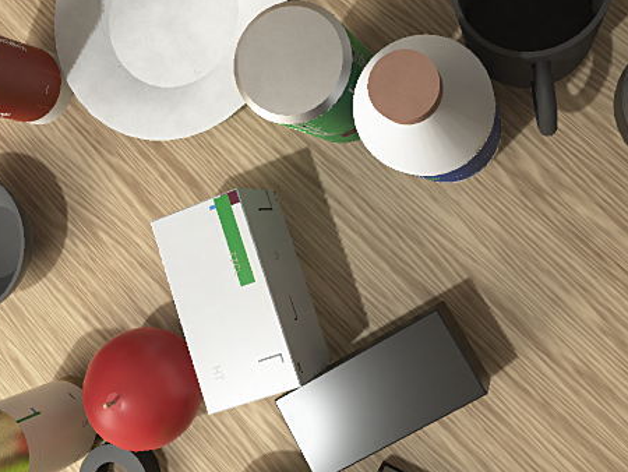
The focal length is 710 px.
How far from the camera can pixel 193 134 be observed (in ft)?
1.63

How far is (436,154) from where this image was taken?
326 mm

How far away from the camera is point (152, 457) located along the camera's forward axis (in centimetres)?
52.7

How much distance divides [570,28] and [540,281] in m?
0.16

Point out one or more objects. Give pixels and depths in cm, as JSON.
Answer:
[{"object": "bottle", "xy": [416, 97], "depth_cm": 28.4}]

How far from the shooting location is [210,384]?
0.44 metres

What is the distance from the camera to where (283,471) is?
0.50 meters

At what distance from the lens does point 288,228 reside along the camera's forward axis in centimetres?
49.5

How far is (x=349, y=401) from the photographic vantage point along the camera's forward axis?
1.459 feet

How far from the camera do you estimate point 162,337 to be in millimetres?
477

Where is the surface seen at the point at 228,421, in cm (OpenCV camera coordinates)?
(-6.0, 12.9, 51.3)

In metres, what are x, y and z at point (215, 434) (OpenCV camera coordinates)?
(-0.069, 0.139, 0.516)
